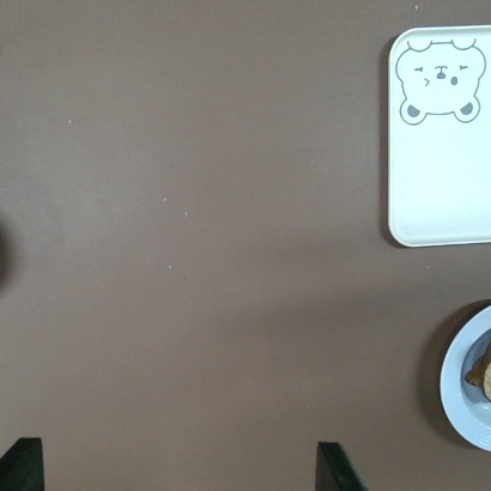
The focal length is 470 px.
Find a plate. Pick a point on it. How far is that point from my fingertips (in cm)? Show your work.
Where the fingertips would meet: at (180, 468), depth ≈ 16.4 cm
Plate: at (489, 119), depth ≈ 59.1 cm
Ahead = object depth - fingertip depth = 59.1 - 16.4 = 42.7 cm
Right of the fingertips ≈ 36.9 cm
Down from the fingertips ≈ -28.6 cm
Total distance = √(ahead² + right² + down²) = √(42.7² + 36.9² + (-28.6)²) = 63.3 cm
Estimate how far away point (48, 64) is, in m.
0.559
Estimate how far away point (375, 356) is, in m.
0.636
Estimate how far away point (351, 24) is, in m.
0.568
